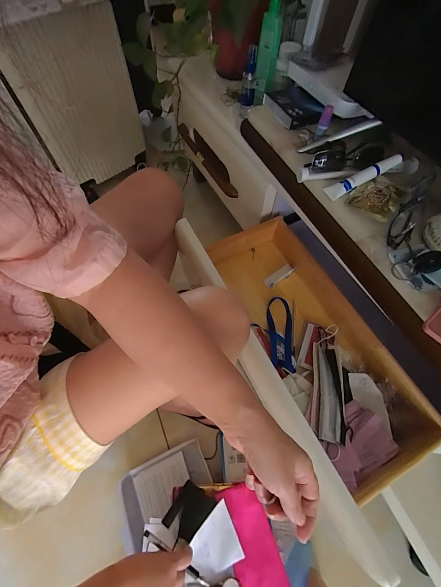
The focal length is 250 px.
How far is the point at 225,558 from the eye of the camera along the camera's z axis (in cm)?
46.6

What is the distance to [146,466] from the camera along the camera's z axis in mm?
608

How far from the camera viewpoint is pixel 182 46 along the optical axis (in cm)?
60.5

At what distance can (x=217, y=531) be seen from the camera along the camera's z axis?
0.477 metres

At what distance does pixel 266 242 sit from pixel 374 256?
0.335m

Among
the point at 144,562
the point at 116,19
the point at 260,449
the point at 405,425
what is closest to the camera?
the point at 260,449

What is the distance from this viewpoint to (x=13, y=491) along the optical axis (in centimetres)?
28.8

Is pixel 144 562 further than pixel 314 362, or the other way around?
pixel 314 362

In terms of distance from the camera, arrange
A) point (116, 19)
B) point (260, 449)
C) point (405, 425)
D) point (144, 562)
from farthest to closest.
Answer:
point (116, 19) → point (405, 425) → point (144, 562) → point (260, 449)

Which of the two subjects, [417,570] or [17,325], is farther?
[417,570]

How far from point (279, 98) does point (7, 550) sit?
3.617 ft

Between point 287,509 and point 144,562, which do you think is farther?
point 144,562

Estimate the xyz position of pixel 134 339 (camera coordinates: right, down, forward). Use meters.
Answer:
(-0.084, 0.045, 0.248)

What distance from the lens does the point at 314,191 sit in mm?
421

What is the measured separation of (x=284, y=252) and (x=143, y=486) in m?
0.675

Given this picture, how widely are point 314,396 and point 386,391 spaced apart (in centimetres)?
14.1

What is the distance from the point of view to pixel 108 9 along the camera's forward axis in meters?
0.601

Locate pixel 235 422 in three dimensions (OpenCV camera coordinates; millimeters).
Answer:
(14, 126, 246)

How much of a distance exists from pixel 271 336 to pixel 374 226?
0.298 metres

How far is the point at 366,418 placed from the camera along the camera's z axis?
46.0cm

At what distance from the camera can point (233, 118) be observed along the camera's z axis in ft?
2.070

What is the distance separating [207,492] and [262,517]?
4.82 inches

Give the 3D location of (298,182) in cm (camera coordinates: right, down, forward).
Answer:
(13.5, -19.2, 43.6)
